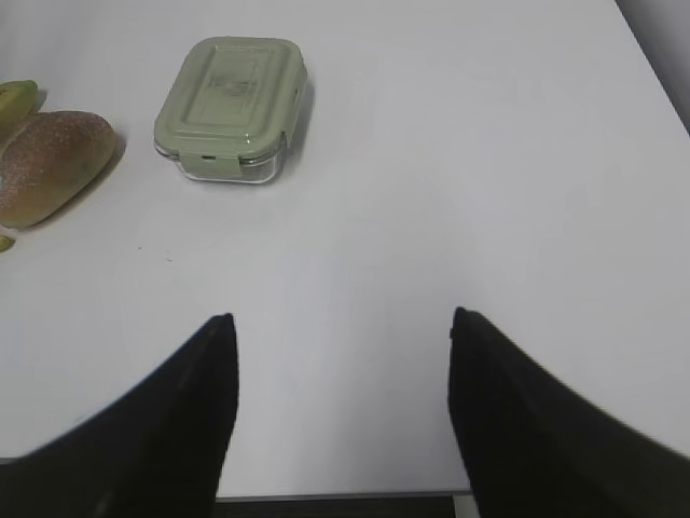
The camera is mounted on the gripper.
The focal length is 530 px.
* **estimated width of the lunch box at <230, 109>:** 108 mm
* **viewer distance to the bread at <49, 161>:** 400 mm
